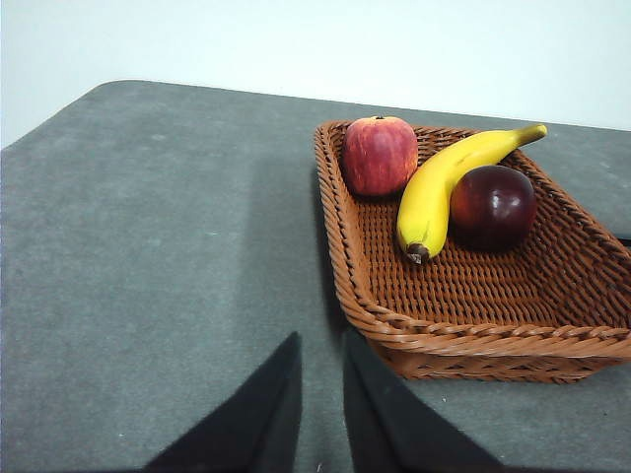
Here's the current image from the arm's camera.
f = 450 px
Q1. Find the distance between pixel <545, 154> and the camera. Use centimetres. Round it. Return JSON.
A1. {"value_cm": 61}

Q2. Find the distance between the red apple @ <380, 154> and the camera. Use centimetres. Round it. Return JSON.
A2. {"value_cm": 38}

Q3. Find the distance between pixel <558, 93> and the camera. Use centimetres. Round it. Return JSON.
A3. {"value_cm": 72}

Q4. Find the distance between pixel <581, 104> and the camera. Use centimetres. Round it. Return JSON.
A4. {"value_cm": 73}

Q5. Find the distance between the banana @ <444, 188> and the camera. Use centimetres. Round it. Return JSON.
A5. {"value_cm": 36}

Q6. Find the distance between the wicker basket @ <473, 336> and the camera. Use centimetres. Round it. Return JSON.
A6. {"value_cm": 21}

